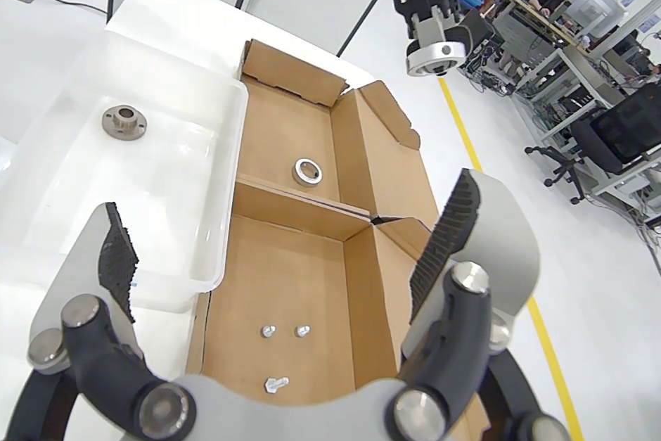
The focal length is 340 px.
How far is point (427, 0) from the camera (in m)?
0.28
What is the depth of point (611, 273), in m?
2.50
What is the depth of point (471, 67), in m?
3.59
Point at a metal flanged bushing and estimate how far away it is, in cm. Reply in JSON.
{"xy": [123, 122], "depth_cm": 43.7}
